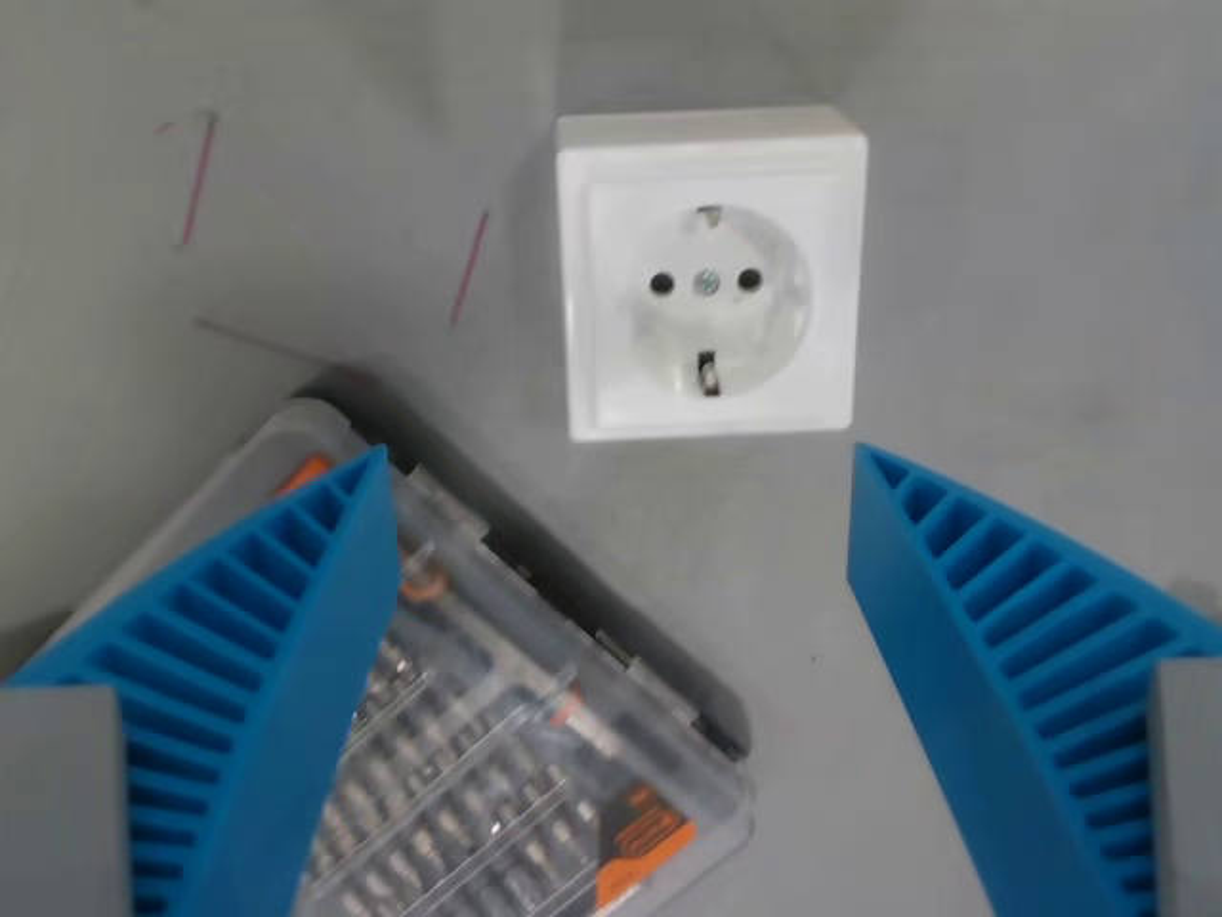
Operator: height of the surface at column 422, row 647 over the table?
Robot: About 1.8 centimetres.
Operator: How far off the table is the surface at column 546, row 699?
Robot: About 1.8 centimetres.
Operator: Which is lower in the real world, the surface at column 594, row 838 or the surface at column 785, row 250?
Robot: The surface at column 594, row 838.
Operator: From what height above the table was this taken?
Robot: About 27.6 centimetres.
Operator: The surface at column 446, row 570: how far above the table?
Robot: About 1.6 centimetres.
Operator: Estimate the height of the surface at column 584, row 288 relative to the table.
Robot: About 4.8 centimetres.
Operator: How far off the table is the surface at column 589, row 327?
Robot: About 4.8 centimetres.
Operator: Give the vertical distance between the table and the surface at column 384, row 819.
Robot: About 2.0 centimetres.
